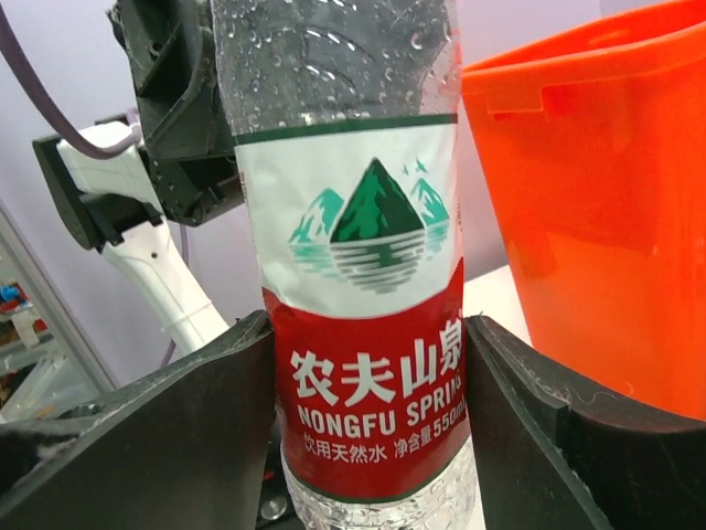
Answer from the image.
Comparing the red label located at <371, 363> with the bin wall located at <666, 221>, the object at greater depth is the bin wall.
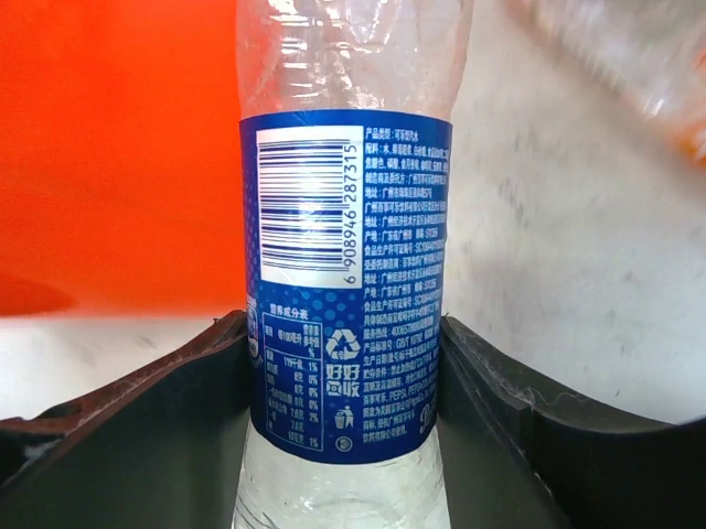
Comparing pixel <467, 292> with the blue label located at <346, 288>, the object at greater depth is pixel <467, 292>.
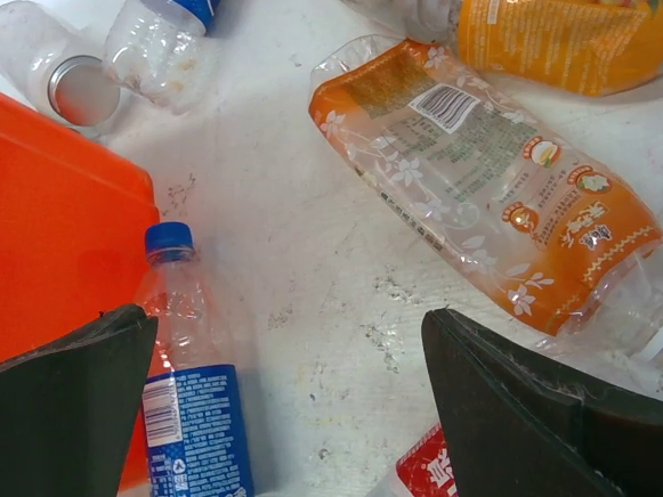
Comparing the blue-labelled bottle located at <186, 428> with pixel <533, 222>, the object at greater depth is the blue-labelled bottle located at <186, 428>.
